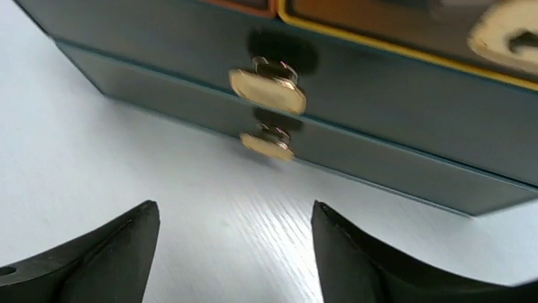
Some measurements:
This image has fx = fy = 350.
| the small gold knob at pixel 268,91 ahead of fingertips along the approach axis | 2.3 in |
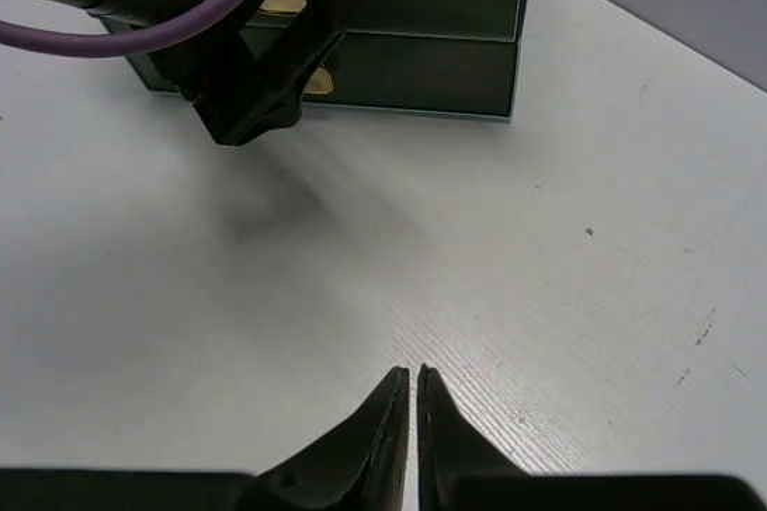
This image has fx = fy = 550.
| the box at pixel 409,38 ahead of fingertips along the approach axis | 13.1 in |
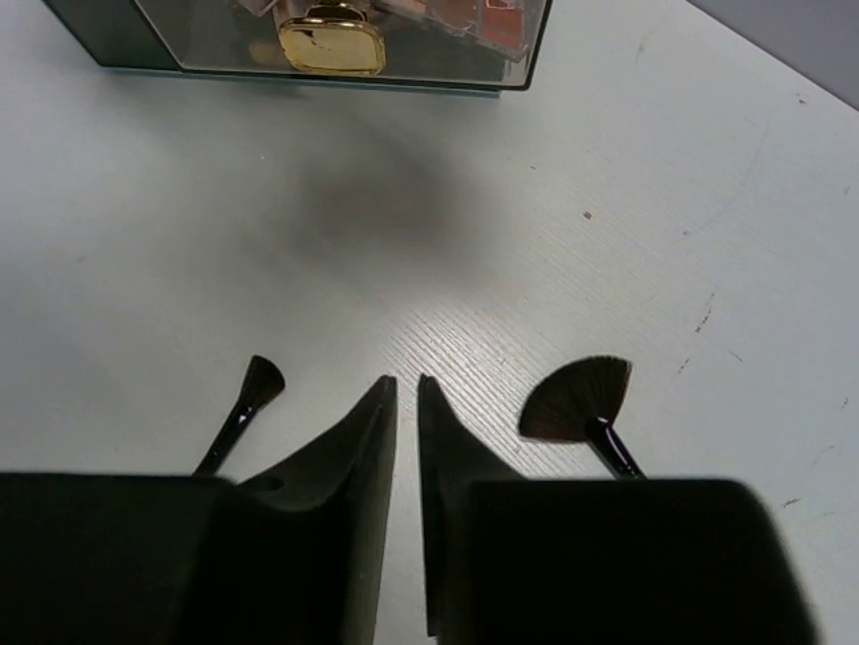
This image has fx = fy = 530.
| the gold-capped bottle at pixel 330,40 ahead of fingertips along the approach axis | 4.9 in |
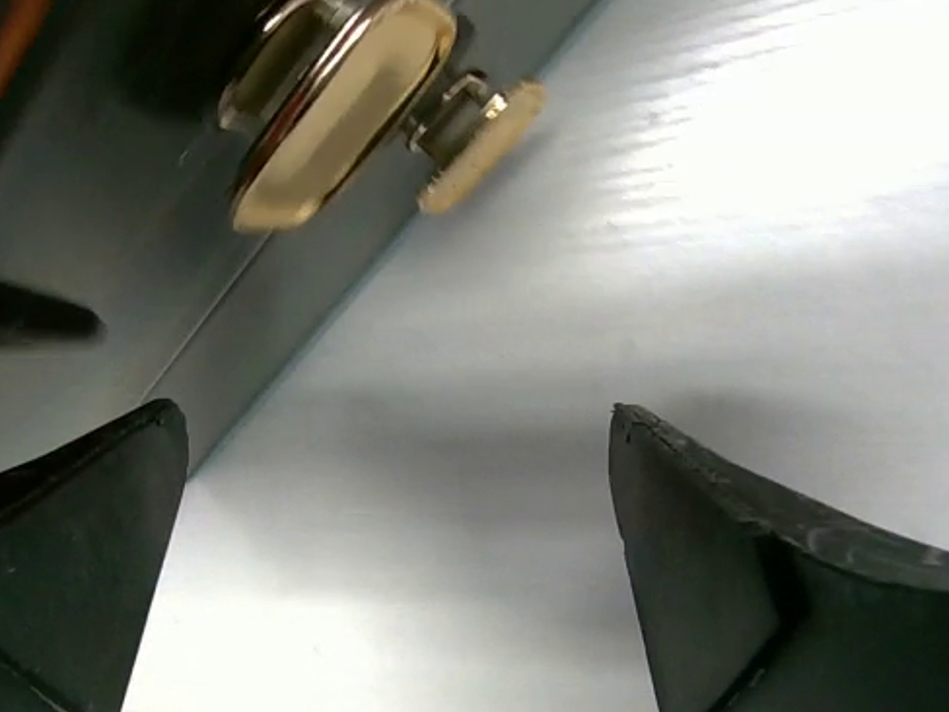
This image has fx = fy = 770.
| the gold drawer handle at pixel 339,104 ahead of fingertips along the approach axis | 0.7 in |
